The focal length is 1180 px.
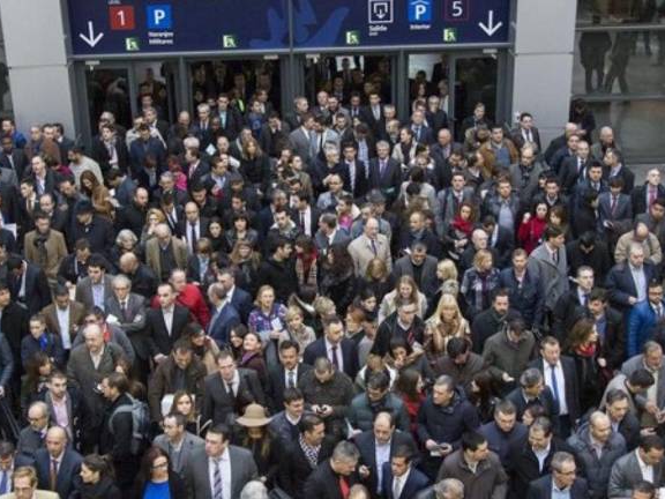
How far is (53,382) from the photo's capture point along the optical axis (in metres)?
9.89

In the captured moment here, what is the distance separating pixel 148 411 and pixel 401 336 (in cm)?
239

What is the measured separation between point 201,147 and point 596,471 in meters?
8.86

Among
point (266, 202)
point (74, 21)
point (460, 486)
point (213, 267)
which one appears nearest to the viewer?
point (460, 486)

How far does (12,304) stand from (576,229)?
6.63 metres

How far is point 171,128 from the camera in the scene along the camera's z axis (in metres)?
17.1

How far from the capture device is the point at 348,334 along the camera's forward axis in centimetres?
1111

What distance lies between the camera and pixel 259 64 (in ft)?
61.1

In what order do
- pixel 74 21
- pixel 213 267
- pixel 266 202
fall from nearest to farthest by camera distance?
pixel 213 267 < pixel 266 202 < pixel 74 21

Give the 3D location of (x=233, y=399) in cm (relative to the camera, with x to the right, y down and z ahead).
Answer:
(-86, 130, 1023)

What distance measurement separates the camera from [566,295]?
11.8 m

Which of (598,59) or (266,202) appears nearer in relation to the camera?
(266,202)

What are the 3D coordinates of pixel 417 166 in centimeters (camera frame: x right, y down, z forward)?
(103, -100, 1437)

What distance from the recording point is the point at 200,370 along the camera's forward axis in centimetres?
1048

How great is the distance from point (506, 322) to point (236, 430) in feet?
9.41

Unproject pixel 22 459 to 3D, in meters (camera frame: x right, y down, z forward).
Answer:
(-2.44, 1.65, 9.28)

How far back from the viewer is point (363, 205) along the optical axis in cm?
1347

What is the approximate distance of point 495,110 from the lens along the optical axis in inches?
742

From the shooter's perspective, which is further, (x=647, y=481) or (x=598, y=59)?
(x=598, y=59)

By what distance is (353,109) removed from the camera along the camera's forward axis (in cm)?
1766

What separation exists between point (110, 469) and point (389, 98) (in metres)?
10.8

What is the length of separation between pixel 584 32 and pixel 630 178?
189 inches

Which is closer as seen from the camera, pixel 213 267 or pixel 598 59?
pixel 213 267
